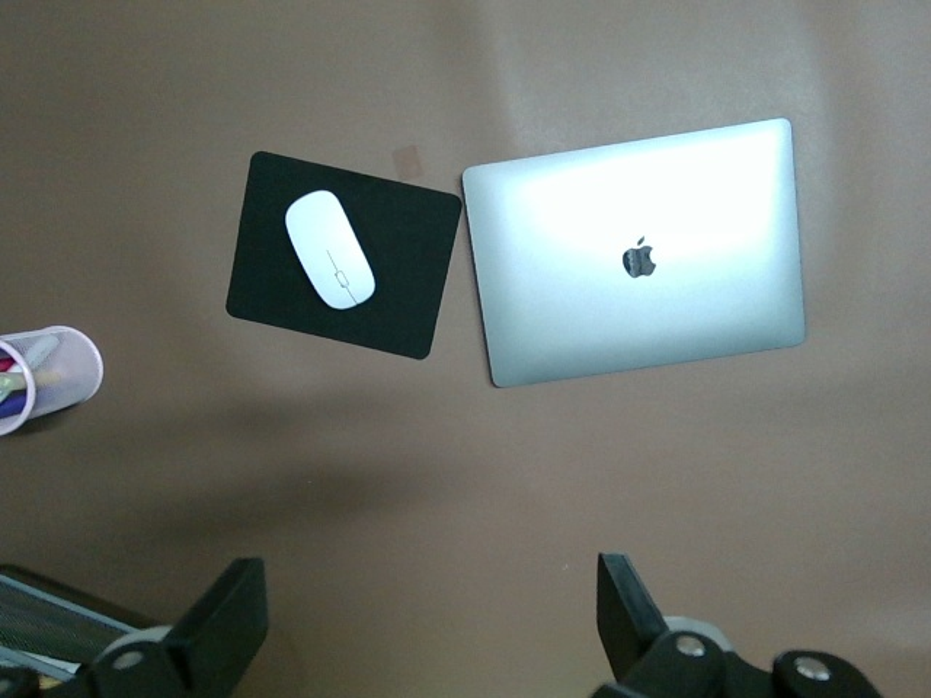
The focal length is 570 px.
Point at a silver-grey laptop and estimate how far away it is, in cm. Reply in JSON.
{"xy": [645, 253], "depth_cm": 52.6}
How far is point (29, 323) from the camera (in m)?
0.57
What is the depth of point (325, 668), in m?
0.61
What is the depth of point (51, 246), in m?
0.55
